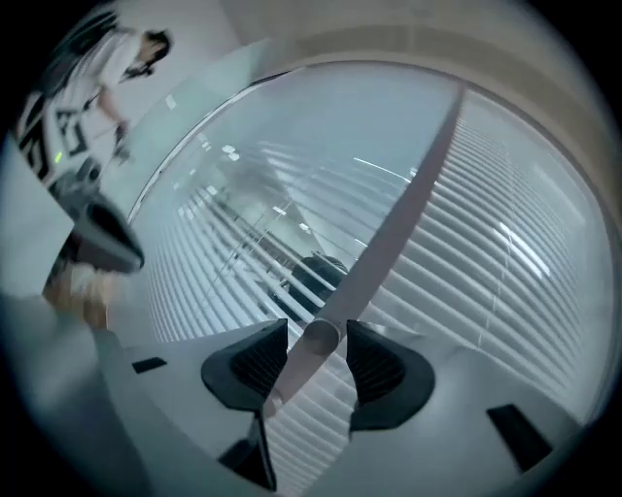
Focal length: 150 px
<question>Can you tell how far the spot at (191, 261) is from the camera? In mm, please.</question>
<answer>242 millimeters.</answer>
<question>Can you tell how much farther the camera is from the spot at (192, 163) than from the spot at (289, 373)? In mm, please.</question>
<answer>321 millimeters.</answer>
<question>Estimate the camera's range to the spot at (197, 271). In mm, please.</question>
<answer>228 millimeters.</answer>
